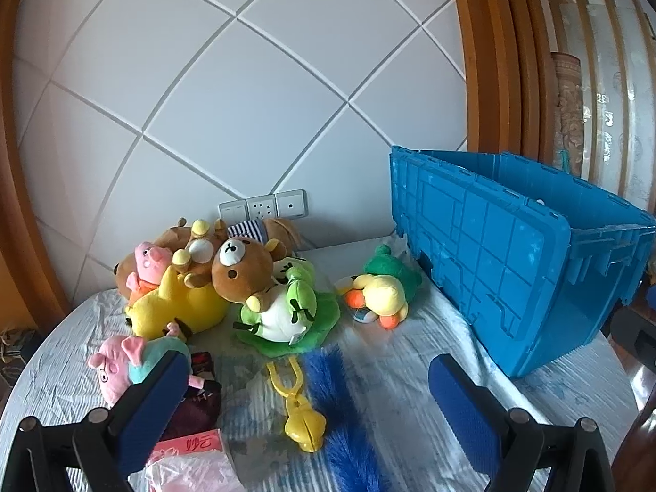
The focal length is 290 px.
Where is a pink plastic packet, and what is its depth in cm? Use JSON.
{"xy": [193, 471], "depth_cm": 25.6}
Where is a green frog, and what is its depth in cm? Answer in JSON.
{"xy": [288, 315], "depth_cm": 47.4}
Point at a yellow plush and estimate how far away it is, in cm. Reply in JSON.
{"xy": [179, 306], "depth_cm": 49.4}
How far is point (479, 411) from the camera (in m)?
0.068
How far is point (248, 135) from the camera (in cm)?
71.8
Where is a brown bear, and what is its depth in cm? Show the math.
Position in the image: (241, 273)
Opposite edges: (234, 302), (255, 241)
Size in pixels = sqrt((255 - 234)^2 + (302 - 241)^2) = 65 px
True size ≈ 11.2 cm
Depth = focal length * true size / size in pixels = 290 * 11.2 / 65 = 50.0 cm
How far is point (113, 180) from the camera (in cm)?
66.8
